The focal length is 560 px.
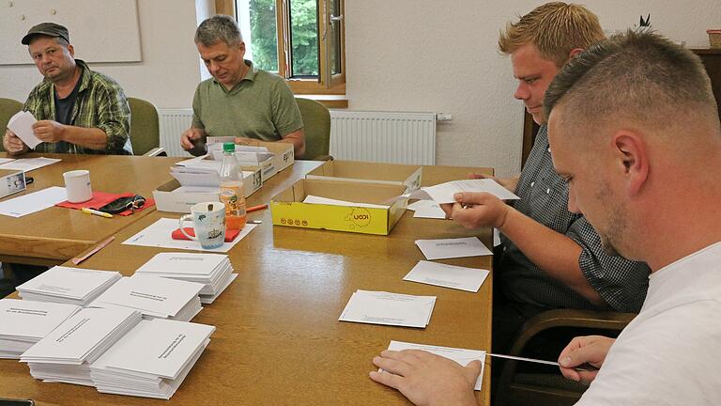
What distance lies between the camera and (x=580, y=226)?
135 cm

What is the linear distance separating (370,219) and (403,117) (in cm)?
219

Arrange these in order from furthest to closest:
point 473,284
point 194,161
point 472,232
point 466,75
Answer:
point 466,75 → point 194,161 → point 472,232 → point 473,284

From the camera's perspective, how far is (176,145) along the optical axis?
4160mm

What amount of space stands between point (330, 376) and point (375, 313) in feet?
0.72

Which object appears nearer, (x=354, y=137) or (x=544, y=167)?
(x=544, y=167)

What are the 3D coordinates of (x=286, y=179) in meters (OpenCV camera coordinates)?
(-0.29, -0.09, 2.17)

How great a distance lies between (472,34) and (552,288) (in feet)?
7.67

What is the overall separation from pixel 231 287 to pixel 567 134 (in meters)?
0.80

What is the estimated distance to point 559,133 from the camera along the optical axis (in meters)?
0.86

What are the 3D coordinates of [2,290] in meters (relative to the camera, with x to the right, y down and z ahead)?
(-1.35, 0.33, 2.10)

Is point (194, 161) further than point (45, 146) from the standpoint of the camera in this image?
No

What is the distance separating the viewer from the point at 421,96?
11.9 feet

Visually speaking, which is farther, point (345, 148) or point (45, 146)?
point (345, 148)

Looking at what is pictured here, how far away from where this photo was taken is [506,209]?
4.64 feet

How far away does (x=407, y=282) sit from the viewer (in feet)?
4.19

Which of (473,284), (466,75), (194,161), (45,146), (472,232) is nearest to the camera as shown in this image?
(473,284)

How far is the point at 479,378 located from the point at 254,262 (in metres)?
0.67

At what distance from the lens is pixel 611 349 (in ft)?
2.33

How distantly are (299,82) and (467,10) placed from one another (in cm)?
132

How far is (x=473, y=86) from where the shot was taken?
353 cm

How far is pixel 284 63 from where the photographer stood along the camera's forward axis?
13.5 feet

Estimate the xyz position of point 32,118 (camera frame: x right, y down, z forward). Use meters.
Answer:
(-1.47, -0.38, 2.50)
